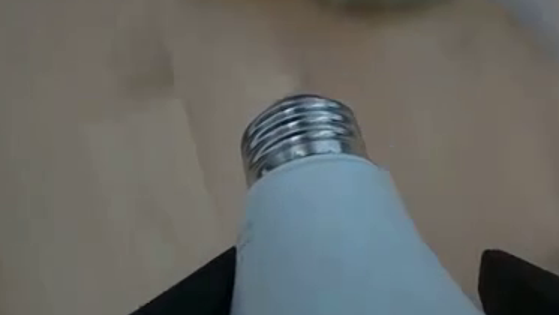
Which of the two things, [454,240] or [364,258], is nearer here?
[364,258]

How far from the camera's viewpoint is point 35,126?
0.202 m

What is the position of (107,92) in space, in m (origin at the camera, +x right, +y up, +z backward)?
(-0.068, 0.026, -0.203)

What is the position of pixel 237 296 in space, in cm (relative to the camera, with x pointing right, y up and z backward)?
(-0.7, -2.3, -8.2)

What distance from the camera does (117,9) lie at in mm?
211

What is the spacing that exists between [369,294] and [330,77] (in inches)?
5.55

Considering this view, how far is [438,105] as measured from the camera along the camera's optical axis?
19.1 centimetres

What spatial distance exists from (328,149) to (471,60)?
0.123 m

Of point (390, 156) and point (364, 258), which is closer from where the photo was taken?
point (364, 258)

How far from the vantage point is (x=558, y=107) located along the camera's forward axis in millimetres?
186

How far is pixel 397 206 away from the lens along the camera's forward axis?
3.47 inches

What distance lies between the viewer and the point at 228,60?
0.202 m

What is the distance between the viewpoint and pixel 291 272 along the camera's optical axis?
7.3cm

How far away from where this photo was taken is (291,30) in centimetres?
20.3

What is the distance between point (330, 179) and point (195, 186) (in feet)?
0.363

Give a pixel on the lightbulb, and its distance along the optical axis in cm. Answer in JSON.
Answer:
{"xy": [348, 299], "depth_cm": 6.5}

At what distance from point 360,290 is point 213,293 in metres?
0.027
